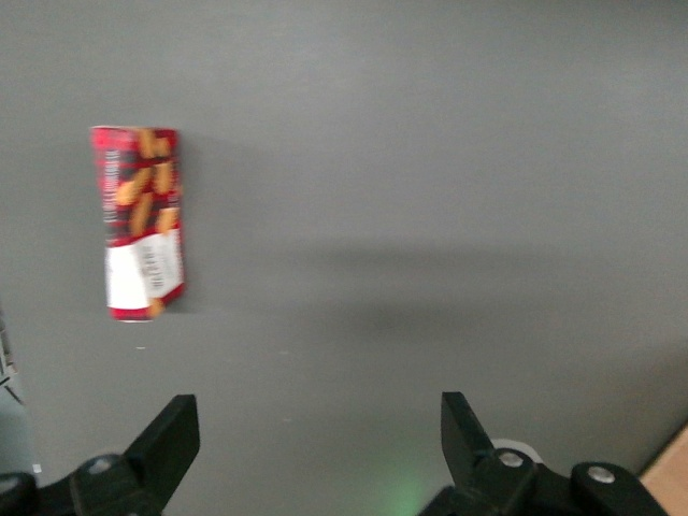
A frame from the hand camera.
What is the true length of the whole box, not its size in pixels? 211 mm
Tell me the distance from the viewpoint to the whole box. 465 mm
